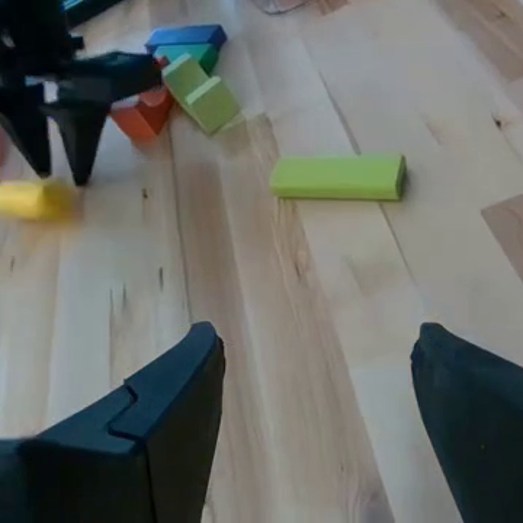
1. A person faces the camera. To push the small blue block at pixel [208, 34] toward the yellow-green bar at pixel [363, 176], which way should they slide it, their left or right?
left
2. Would a stick that only spans the distance from the camera to the yellow-green bar be long enough to touch the small blue block at pixel [208, 34] from the camera?
no
3. If you removed whichever of the small blue block at pixel [208, 34] or the yellow-green bar is further right in the image, which would remain?
the small blue block
4. If the items were listed from top to bottom as they appear in the image, would the small blue block at pixel [208, 34] come before the yellow-green bar?
yes
5. If a torch held at the camera lights two identical objects, which ends up lit more strongly, the small blue block at pixel [208, 34] or the yellow-green bar?
the yellow-green bar
